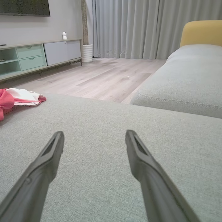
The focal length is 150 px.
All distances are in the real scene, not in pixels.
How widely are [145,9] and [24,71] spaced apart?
9.364ft

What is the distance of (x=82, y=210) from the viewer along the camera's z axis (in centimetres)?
16.6

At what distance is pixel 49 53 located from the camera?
2389 millimetres

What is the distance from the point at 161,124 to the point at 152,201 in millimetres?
280

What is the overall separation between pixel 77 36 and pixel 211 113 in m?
3.577

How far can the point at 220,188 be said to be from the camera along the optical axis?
19.2 cm

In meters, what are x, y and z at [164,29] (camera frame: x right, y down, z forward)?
(1.121, -1.706, 3.464)

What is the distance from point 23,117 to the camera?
367 millimetres

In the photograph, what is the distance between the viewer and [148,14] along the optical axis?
345.1 cm

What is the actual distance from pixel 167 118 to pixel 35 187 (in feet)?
1.124

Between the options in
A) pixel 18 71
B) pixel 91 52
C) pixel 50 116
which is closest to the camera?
pixel 50 116

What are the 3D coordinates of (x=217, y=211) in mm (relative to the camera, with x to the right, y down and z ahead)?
(116, 110, 166)

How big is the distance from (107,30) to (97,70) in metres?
1.706

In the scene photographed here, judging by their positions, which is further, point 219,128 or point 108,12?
point 108,12

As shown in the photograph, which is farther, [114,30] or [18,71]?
[114,30]

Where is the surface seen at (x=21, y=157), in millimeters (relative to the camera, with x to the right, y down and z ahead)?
(-154, 81, 240)

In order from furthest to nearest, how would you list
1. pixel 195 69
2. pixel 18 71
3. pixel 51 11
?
pixel 51 11 → pixel 18 71 → pixel 195 69

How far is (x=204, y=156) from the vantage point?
0.241 meters

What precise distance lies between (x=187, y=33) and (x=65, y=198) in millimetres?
2980

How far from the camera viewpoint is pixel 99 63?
3433 millimetres

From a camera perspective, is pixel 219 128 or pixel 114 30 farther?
pixel 114 30

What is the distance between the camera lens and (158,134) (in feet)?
0.966

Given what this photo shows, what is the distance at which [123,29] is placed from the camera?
3.784 metres
